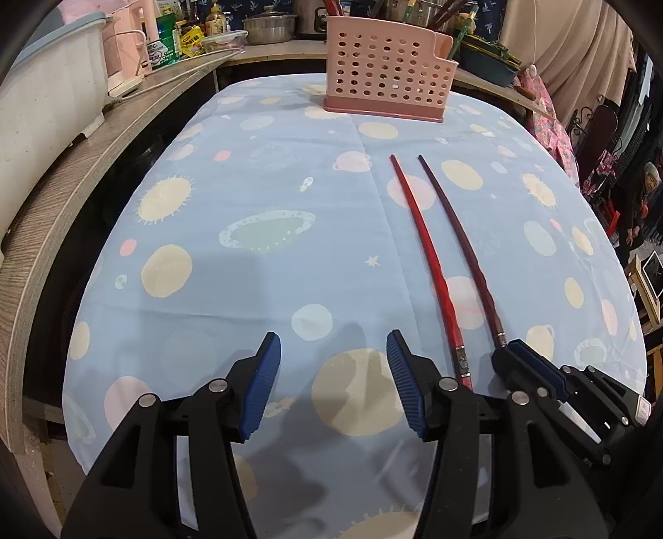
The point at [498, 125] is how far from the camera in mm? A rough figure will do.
359 millimetres
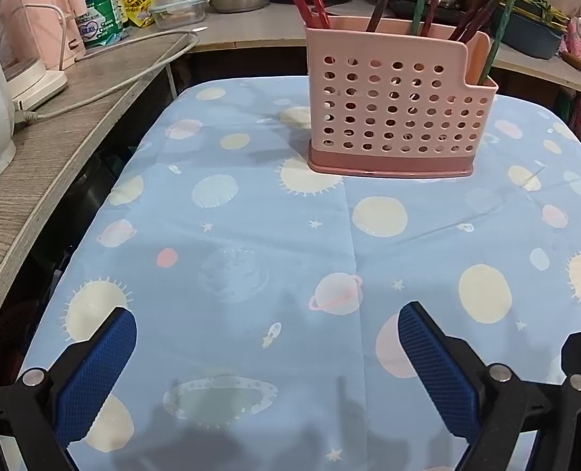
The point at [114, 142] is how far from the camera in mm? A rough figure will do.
518 millimetres
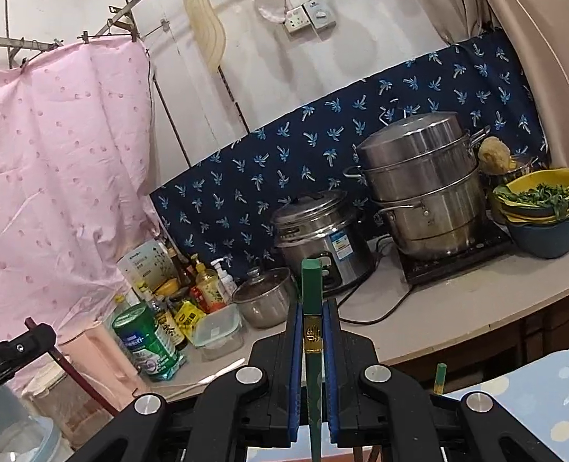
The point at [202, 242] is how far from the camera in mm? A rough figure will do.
1277 millimetres
